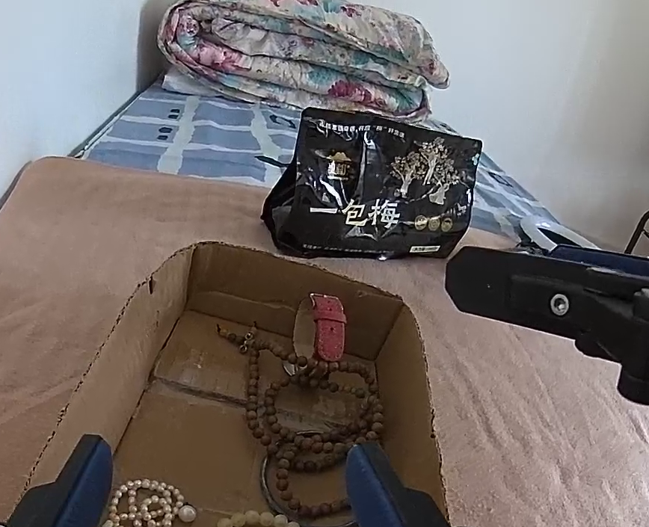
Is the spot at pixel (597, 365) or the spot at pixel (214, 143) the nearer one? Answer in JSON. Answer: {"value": "spot at pixel (597, 365)"}
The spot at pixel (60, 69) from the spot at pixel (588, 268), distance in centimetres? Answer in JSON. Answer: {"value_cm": 65.1}
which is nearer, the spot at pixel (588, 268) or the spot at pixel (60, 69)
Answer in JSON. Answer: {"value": "spot at pixel (588, 268)"}
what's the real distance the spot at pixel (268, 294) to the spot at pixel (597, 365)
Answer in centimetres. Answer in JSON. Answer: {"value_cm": 40.3}
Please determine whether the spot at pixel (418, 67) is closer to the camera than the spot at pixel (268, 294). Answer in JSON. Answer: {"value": false}
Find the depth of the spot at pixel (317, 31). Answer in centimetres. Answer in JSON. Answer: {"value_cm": 103.6}
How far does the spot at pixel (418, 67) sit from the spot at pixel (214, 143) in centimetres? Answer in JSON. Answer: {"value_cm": 64.1}
